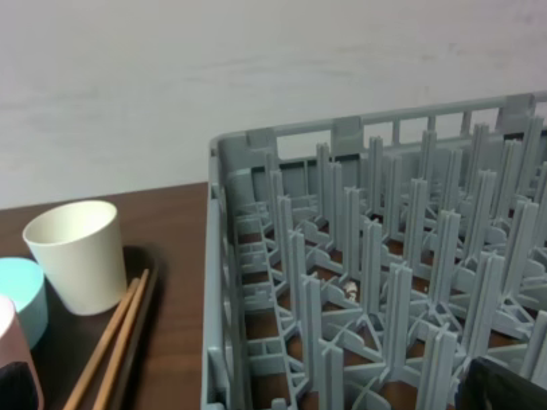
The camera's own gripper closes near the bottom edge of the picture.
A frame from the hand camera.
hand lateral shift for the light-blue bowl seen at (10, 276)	20.7 cm to the left
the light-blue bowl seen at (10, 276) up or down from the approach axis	down
